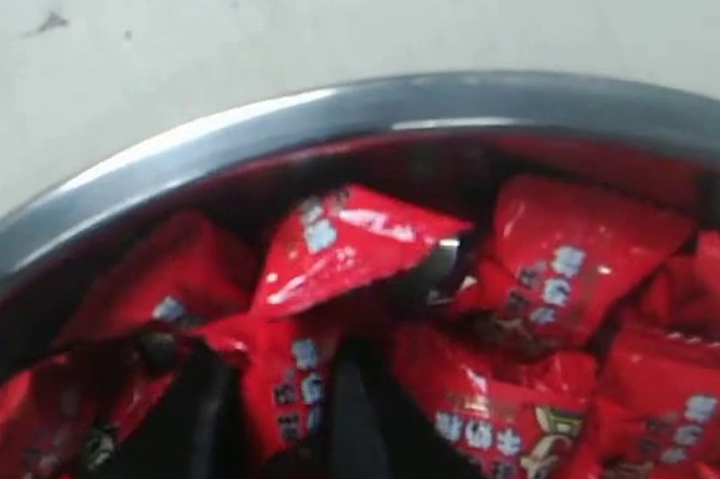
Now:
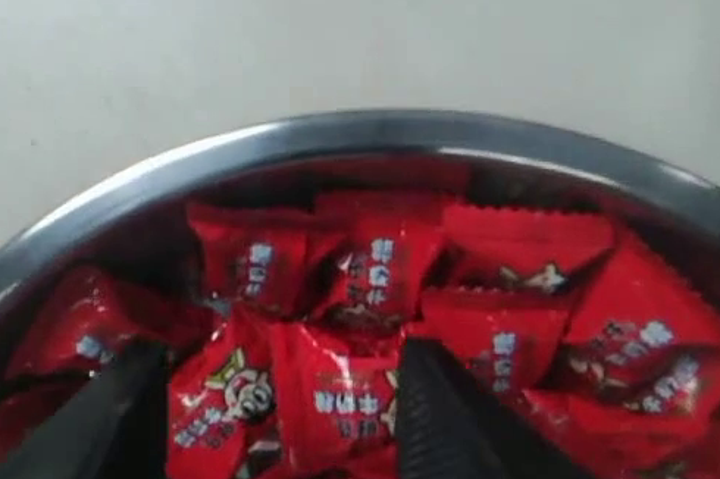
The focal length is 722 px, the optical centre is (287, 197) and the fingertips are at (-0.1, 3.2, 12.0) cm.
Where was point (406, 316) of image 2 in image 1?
[568, 345]
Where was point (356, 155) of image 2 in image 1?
[578, 140]
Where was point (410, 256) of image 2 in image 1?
[603, 276]
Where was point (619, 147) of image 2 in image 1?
out of view
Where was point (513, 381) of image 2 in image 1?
[694, 452]
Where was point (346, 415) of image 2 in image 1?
[477, 449]
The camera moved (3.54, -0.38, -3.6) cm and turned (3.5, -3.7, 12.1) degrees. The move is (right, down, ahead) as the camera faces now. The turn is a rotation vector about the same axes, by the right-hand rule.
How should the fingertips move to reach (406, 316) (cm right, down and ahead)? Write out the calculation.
Same point in image 1: (568, 345)
Lens distortion: small
With the camera's turn undone = (568, 345) rotated by (-3.5, 3.7, -12.1) degrees = (658, 326)
Shift in x = 658 - 406 = 252 px
Pixels from centre = 658 - 287 = 371 px
Depth = (focal length × move right - pixels from centre × move ahead) / shift = (722 × 3.54 - 371 × (-3.6)) / 252 = (2555.88 - (-1335.6)) / 252 = 3891.48 / 252 = 15.4 cm
Right of the camera = (x - centre x) × depth / focal length = (406 - 287) × 15.4 / 722 = 2.5 cm
Down from the camera = (y - centre y) × depth / focal length = (316 - 197) × 15.4 / 722 = 2.5 cm
Offset = (right, down, depth) - fingertips = (2.5, 2.5, 15.4) - (-0.1, 3.2, 12.0) = (2.6, -0.7, 3.4) cm
If I closed now, would that point be between the fingertips? no
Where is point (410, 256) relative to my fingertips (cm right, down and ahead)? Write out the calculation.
Same point in image 1: (603, 276)
Lens distortion: small
With the camera's turn undone = (603, 276) rotated by (-3.5, 3.7, -12.1) degrees = (677, 248)
Shift in x = 677 - 410 = 267 px
Pixels from centre = 677 - 287 = 390 px
Depth = (focal length × move right - pixels from centre × move ahead) / shift = (722 × 3.54 - 390 × (-3.6)) / 267 = (2555.88 - (-1404)) / 267 = 3959.88 / 267 = 14.8 cm
Right of the camera = (x - centre x) × depth / focal length = (410 - 287) × 14.8 / 722 = 2.5 cm
Down from the camera = (y - centre y) × depth / focal length = (256 - 197) × 14.8 / 722 = 1.2 cm
Offset = (right, down, depth) - fingertips = (2.5, 1.2, 14.8) - (-0.1, 3.2, 12.0) = (2.6, -2.0, 2.8) cm
If I closed now, would that point be between the fingertips? no
